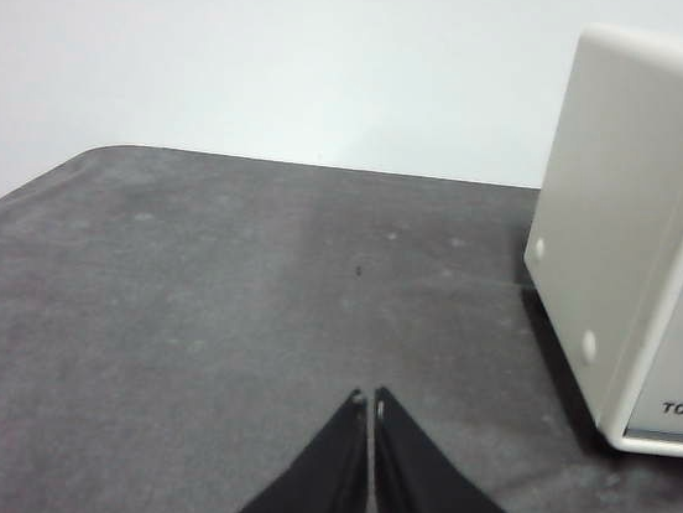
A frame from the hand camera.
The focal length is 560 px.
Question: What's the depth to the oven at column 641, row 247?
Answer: 9.8 inches

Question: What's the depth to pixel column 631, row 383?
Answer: 9.9 inches

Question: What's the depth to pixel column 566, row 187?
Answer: 14.3 inches

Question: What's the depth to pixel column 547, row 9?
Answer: 24.0 inches

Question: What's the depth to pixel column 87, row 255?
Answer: 18.1 inches

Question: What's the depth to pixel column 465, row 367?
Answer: 14.1 inches

